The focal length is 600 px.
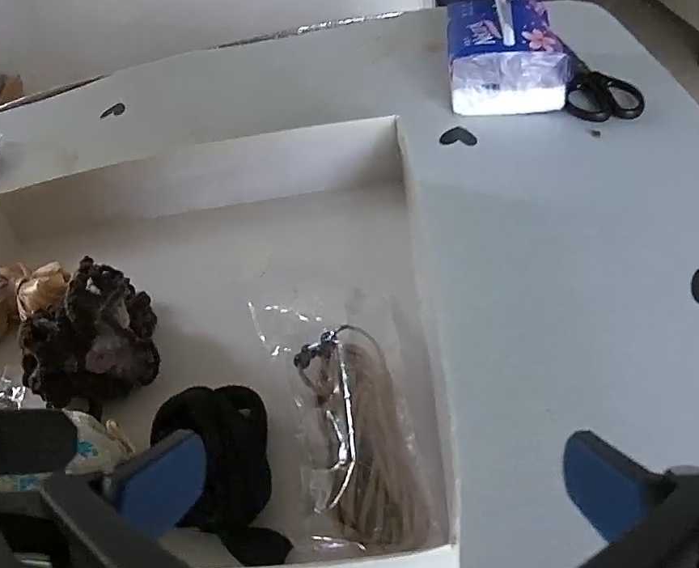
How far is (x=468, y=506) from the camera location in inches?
9.69

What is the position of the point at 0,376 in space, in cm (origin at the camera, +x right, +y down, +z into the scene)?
(-22.6, 5.9, 33.9)

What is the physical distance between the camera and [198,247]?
391mm

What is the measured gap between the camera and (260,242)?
0.38m

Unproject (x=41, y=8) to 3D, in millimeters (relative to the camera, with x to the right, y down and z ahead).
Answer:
(-793, -696, 1276)

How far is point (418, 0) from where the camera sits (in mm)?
1362

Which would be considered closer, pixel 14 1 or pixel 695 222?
pixel 695 222

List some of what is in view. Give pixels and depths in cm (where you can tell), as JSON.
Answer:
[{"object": "black band", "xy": [215, 440]}, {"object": "blue tissue pack", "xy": [506, 60], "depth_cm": 41.2}]

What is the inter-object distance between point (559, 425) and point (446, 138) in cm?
24.5

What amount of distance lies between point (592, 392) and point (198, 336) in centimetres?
21.6

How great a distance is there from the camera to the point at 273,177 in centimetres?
40.3

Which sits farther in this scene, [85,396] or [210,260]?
[210,260]

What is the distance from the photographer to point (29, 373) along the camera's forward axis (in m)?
0.30

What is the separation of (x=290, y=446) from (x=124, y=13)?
1.39 metres

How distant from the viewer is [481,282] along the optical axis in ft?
1.09

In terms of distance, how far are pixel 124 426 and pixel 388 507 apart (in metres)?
0.15

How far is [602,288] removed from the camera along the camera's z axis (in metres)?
0.32

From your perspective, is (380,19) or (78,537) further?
(380,19)
